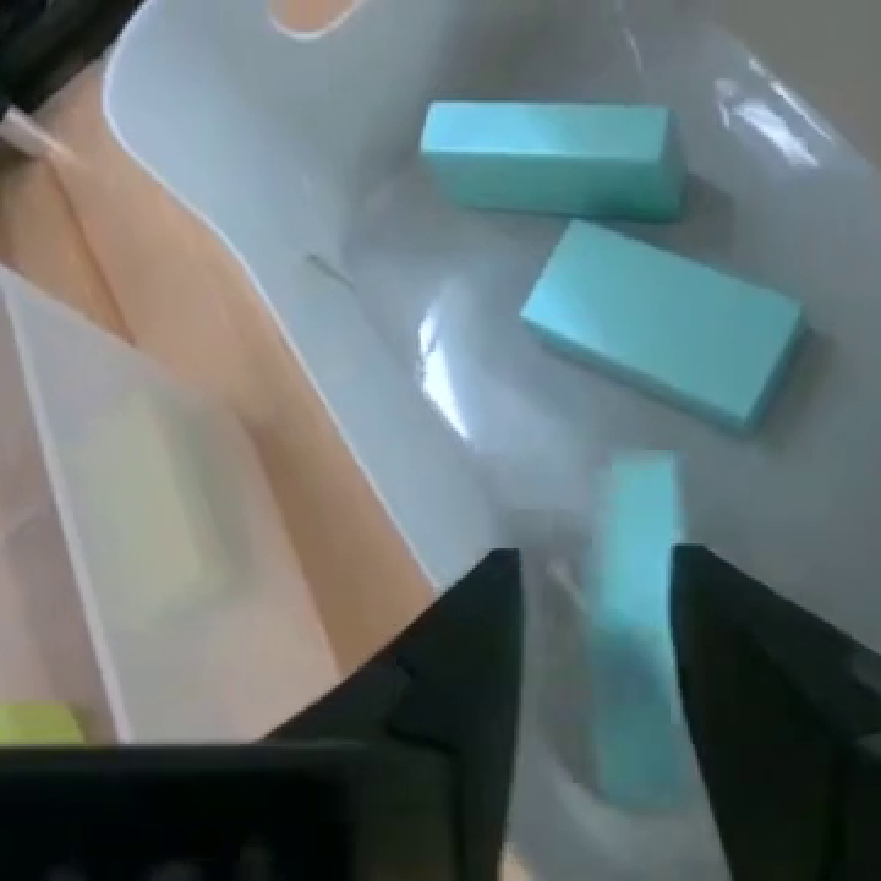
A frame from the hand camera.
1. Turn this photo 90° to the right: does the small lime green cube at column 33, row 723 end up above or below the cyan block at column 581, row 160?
Above.
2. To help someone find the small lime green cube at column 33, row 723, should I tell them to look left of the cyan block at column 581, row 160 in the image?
Yes.
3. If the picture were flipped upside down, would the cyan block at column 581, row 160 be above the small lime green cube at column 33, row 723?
No.
